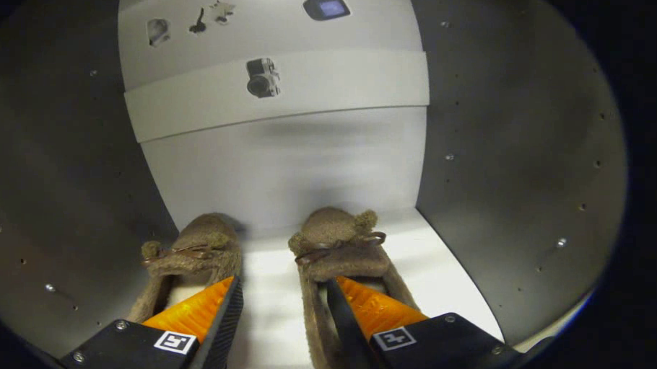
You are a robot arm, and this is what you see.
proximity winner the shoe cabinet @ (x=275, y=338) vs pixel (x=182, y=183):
The shoe cabinet @ (x=275, y=338)
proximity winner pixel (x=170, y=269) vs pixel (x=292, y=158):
Pixel (x=170, y=269)
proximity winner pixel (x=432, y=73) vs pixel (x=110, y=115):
Pixel (x=110, y=115)
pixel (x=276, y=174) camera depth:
25.8 centimetres
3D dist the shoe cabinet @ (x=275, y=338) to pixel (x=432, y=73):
32.9 centimetres
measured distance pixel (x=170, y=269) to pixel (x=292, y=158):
17.5 centimetres
